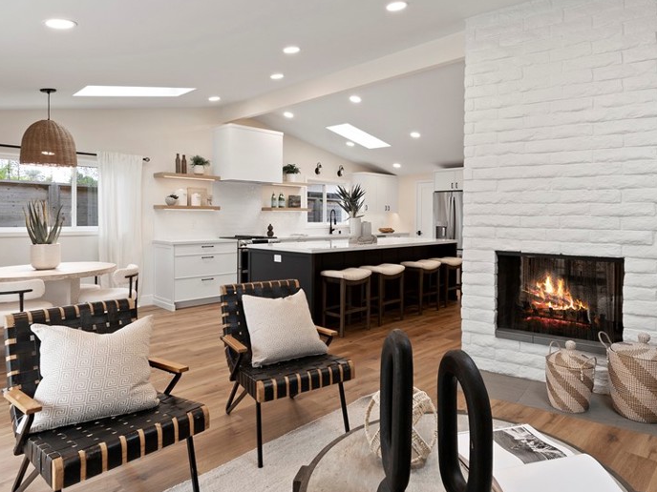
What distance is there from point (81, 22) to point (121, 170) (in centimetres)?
352

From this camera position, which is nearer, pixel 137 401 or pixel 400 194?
pixel 137 401

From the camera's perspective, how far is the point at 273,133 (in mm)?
7215

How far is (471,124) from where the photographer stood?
3.48 metres

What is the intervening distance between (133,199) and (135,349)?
15.2ft

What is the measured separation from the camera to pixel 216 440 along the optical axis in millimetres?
2643

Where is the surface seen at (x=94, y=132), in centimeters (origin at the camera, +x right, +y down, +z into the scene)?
(-282, -140, 605)

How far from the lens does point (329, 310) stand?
5067mm

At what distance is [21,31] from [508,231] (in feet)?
10.9

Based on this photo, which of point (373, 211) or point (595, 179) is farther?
point (373, 211)

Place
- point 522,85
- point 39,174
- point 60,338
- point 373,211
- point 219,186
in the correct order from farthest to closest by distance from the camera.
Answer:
1. point 373,211
2. point 219,186
3. point 39,174
4. point 522,85
5. point 60,338

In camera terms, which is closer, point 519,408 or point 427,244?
point 519,408

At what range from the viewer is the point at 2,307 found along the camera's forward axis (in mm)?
4306

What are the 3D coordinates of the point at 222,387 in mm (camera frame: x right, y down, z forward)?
(-704, 960, 3406)

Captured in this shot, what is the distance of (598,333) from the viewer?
3008 millimetres

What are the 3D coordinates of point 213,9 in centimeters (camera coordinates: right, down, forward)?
(-69, -144, 291)

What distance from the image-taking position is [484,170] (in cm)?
343

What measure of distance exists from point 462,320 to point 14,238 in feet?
16.1

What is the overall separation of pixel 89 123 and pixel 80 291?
2.33m

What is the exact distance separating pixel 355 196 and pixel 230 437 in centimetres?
343

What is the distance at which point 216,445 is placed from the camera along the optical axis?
2.59 metres

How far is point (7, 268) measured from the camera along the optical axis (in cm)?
455

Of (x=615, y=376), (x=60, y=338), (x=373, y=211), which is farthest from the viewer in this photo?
(x=373, y=211)
